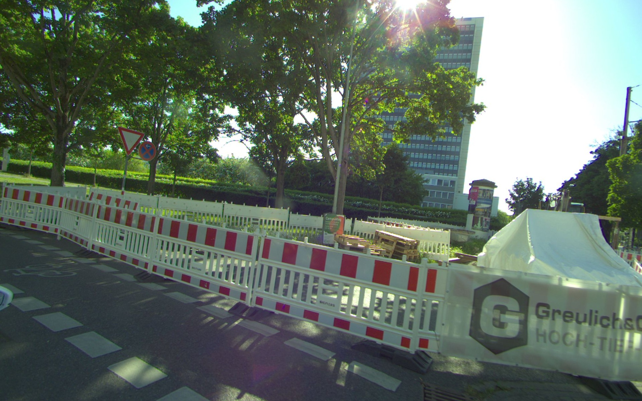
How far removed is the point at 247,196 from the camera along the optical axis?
34.2 meters

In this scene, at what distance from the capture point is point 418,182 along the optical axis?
43748mm

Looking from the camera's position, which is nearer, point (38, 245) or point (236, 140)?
point (38, 245)

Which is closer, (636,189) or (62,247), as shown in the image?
(62,247)

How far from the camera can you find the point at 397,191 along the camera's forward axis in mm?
44637

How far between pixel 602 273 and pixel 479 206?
1178 cm

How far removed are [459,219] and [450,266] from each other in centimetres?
1975

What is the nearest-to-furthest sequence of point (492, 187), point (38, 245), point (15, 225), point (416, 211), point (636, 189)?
1. point (38, 245)
2. point (15, 225)
3. point (636, 189)
4. point (492, 187)
5. point (416, 211)

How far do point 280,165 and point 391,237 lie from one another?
36.0ft

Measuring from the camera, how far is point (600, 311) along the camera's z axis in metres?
3.51

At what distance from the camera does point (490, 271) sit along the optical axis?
38.2 feet

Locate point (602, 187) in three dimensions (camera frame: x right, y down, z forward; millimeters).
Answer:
(20170, -1552, 23808)

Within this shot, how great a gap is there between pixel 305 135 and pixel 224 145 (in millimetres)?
7447

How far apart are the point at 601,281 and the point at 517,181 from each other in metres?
36.4

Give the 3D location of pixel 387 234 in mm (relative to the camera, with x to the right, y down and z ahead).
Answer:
(2085, 763, 10614)

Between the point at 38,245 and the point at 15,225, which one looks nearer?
the point at 38,245

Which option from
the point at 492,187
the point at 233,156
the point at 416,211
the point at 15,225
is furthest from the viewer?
the point at 233,156

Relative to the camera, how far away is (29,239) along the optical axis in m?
7.66

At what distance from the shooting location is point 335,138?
1329cm

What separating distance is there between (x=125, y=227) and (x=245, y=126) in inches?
513

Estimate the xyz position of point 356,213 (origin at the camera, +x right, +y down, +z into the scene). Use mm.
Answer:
(3304, 358, 31835)

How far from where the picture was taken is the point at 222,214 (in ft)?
35.3

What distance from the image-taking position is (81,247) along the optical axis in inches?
287
